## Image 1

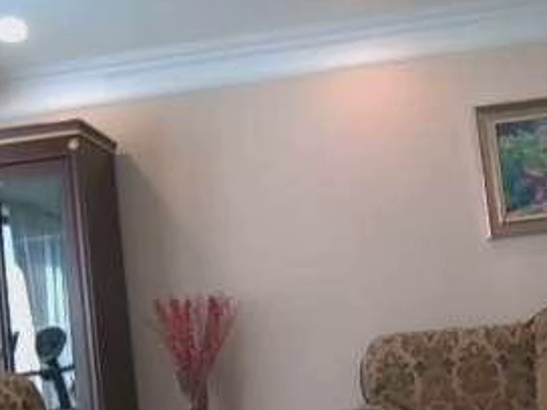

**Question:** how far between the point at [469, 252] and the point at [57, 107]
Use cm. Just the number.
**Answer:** 219

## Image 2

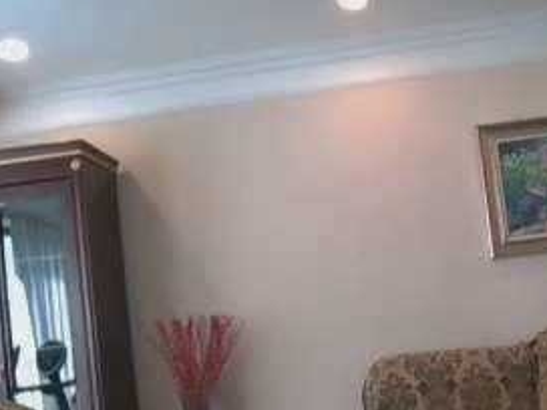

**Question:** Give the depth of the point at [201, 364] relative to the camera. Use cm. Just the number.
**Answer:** 375

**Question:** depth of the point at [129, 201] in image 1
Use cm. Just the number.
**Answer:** 410

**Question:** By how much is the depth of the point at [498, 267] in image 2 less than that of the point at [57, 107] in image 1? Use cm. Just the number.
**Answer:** 59

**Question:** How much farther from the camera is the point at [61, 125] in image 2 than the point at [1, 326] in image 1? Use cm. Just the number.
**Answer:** 57

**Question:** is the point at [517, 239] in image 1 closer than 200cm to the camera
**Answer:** No

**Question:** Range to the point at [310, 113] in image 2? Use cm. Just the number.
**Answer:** 400

